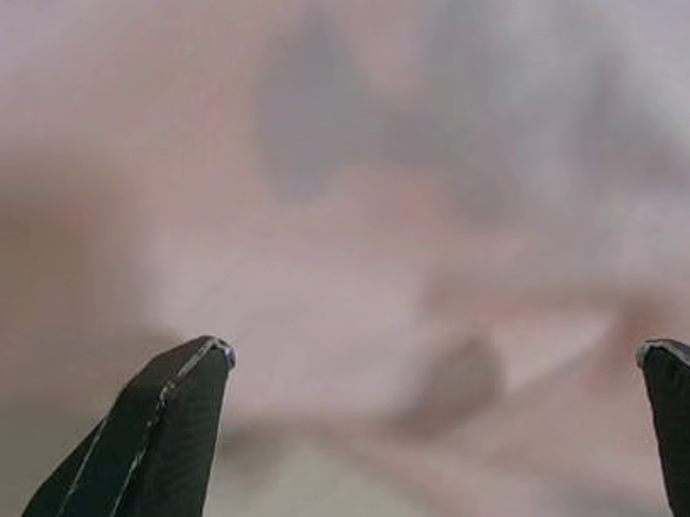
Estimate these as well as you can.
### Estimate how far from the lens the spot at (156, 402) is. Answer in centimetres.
8.4 centimetres

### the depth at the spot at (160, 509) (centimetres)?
8.0 centimetres

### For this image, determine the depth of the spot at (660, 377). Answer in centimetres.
10.3 centimetres

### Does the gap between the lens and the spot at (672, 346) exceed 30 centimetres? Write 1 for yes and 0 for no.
0

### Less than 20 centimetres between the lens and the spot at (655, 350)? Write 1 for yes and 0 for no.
1

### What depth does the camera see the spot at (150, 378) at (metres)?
0.093 metres

